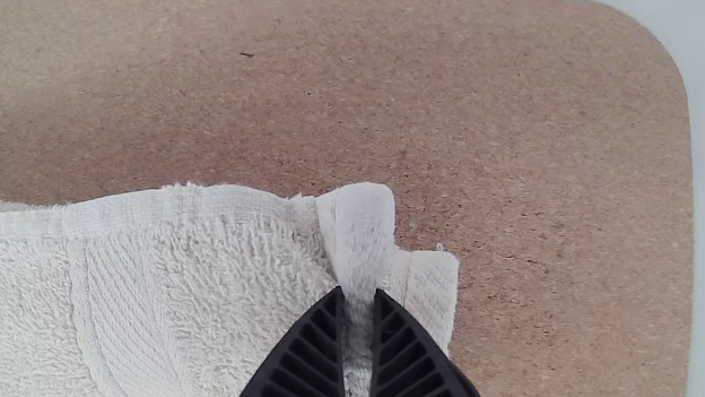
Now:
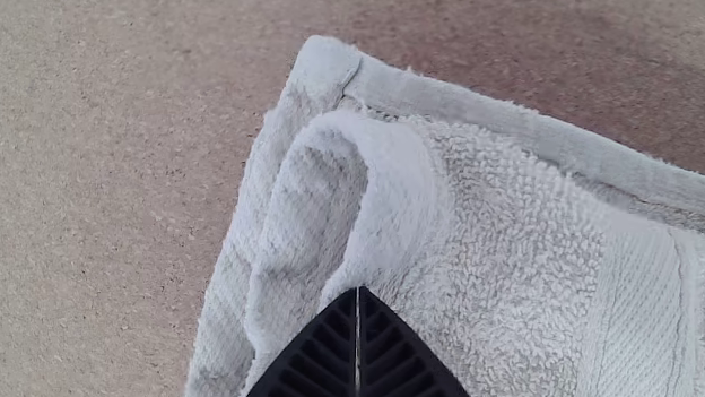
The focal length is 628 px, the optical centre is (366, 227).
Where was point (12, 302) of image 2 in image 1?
out of view
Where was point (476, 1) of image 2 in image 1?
[16, 91]
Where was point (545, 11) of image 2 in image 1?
[51, 86]
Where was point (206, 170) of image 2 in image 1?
out of view
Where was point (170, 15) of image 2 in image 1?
out of view
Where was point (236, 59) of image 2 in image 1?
out of view
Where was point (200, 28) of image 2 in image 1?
out of view
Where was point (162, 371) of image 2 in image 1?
out of view
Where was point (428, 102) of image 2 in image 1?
out of view
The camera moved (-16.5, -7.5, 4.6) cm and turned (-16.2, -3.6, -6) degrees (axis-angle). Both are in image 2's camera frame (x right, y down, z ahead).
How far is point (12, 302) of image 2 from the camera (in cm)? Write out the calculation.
In image 1: out of view, so can't triangulate
Estimated depth ≈ 17.6 cm
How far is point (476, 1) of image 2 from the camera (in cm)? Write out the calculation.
In image 1: (16, 91)
Lens distortion: too large to triangulate
Estimated depth ≈ 16.6 cm
